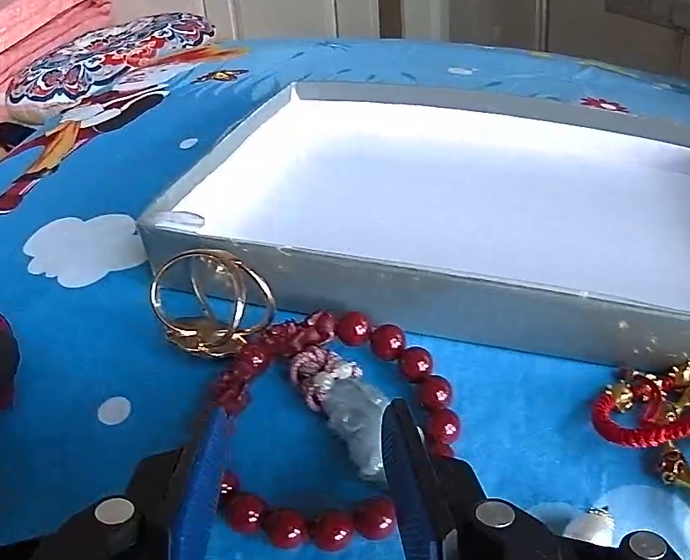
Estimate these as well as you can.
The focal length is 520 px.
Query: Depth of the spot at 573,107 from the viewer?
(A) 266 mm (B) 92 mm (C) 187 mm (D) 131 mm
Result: A
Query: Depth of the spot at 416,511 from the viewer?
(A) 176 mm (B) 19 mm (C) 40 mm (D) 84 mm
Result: D
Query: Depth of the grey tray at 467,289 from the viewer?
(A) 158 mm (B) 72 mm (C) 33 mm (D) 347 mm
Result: A
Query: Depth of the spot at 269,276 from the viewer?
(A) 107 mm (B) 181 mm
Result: B
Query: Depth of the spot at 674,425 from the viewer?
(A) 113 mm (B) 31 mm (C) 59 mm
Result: A
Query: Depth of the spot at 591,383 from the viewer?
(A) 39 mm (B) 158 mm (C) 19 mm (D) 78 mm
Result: B
